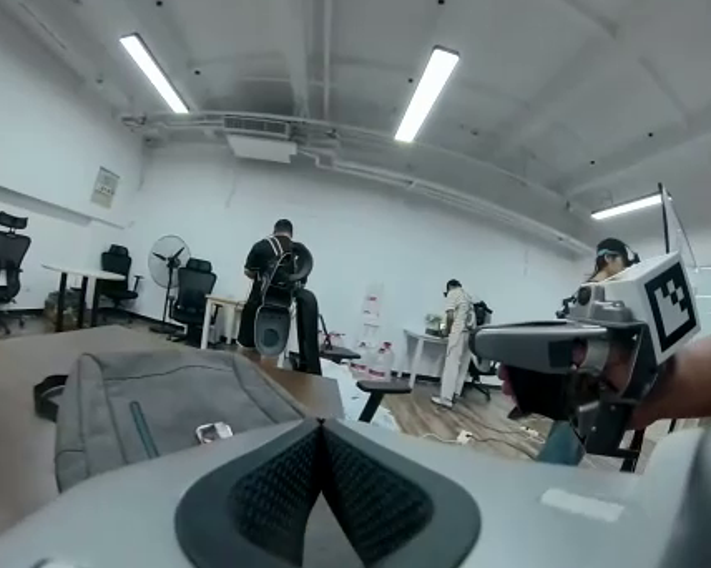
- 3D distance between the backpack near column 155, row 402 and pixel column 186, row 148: 14 feet
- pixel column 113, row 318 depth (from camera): 8 feet
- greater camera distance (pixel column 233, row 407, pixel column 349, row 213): Pixel column 349, row 213
